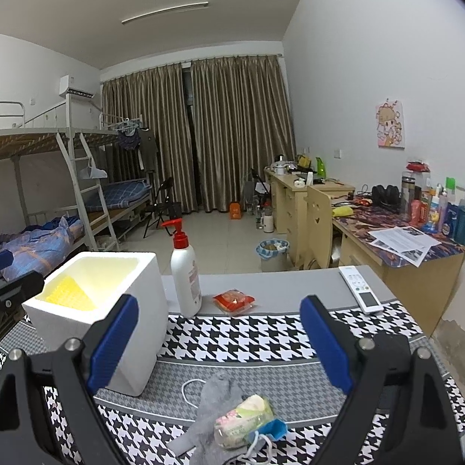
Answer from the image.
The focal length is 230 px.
For my depth test, please say which of the grey sock at pixel (215, 409) and the pump bottle at pixel (185, 271) is the farther object.
the pump bottle

Which is closer: the small soft packet at pixel (242, 420), the white remote at pixel (362, 290)?
the small soft packet

What width must the gripper clear to close on the red snack pack at pixel (234, 300)? Round it.
7 centimeters

Tell me how far it is between the grey sock at pixel (215, 409) and the white remote at pixel (362, 290). Round it.
39 centimeters

